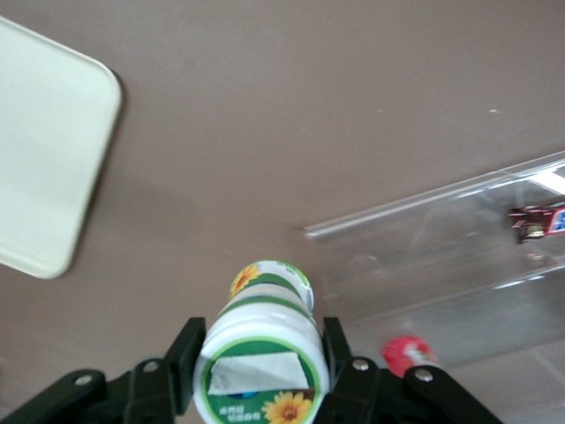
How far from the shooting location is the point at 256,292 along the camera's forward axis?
157 mm

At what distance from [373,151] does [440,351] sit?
0.268 metres

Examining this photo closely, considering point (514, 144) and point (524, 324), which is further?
point (524, 324)

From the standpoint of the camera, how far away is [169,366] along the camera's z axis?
0.353 feet

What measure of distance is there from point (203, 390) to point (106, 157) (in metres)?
0.342

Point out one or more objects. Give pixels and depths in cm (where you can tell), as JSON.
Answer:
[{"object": "red-lidded bottle", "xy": [408, 352], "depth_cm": 31.0}, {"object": "green gum", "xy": [262, 345], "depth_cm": 12.5}, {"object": "acrylic shelf", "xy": [441, 256]}]

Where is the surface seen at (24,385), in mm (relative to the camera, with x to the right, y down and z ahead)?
(-354, 234, 456)

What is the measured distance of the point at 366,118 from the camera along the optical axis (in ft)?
1.236

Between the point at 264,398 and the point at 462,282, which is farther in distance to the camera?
the point at 462,282

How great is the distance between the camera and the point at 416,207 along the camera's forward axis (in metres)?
0.395

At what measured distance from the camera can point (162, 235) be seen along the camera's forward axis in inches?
16.11

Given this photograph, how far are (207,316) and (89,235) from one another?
175 millimetres

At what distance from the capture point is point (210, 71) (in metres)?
0.370

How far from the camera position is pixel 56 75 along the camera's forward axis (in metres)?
0.372

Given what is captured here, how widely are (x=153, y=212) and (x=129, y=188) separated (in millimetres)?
39

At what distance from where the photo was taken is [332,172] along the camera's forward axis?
39.0 centimetres

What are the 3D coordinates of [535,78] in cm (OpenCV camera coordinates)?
(26.9, -14.5, 36.4)

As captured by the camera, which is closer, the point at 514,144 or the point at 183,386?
the point at 183,386
